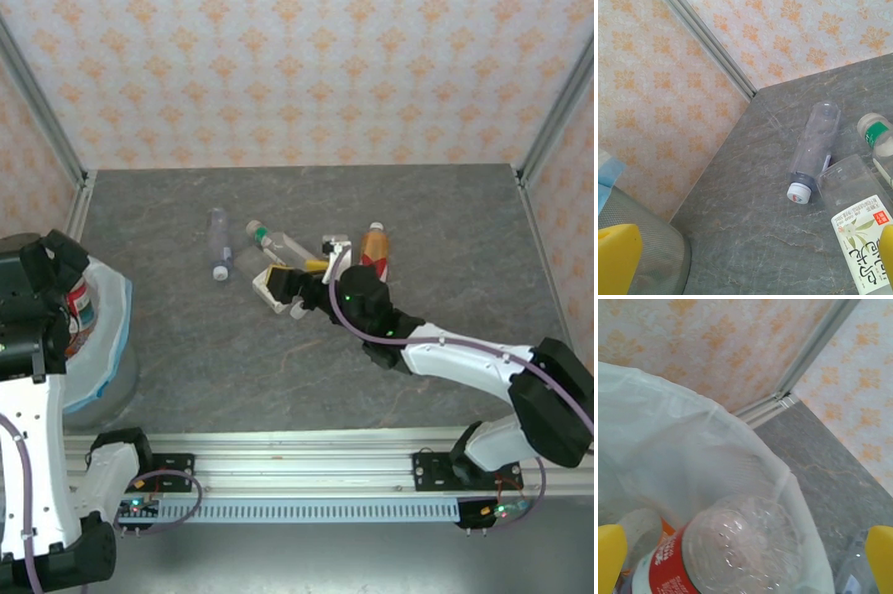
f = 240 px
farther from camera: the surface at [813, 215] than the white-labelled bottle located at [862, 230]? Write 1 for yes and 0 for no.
1
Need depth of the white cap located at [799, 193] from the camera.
33.0cm
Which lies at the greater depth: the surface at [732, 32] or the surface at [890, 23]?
the surface at [732, 32]
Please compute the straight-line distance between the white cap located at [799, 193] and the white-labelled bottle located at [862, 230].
11.0cm
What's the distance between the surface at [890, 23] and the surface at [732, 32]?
40.1cm
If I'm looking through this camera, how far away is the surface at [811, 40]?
55.1cm
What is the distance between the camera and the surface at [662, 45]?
65.7cm
